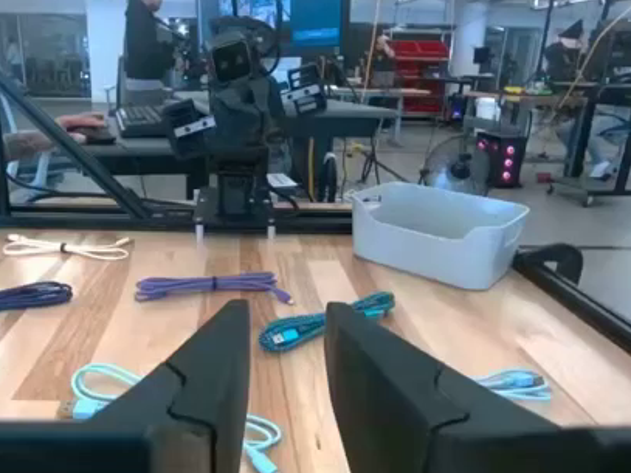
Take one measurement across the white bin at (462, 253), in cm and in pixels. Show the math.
Real size ≈ 19.9 cm
Opposite edges: (352, 220), (516, 250)
Apparent size = √((516 - 352)² + (250 - 220)²) = 167 px
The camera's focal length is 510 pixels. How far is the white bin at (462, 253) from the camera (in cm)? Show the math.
Distance from the camera = focal length · real size / apparent size = 510 · 19.9 / 167 = 60.8 cm
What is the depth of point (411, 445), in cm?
6.5
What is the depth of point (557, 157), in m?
5.072
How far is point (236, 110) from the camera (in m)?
0.548
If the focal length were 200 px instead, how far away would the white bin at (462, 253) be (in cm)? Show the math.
Distance from the camera = focal length · real size / apparent size = 200 · 19.9 / 167 = 23.8 cm
